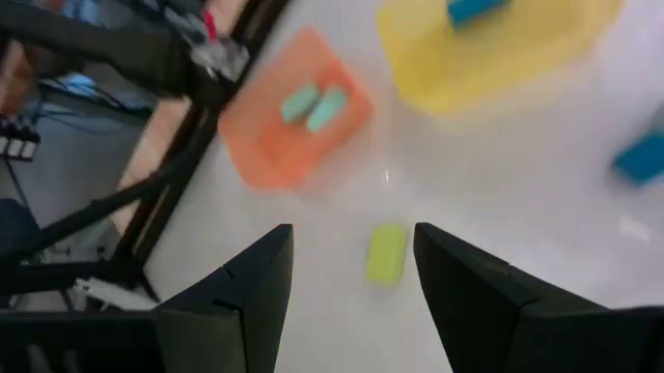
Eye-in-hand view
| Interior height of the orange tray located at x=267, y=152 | 2.5 in |
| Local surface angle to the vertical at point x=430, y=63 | 89° |
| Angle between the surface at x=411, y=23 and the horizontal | 88° |
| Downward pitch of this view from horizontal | 59° |
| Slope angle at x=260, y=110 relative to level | 75° |
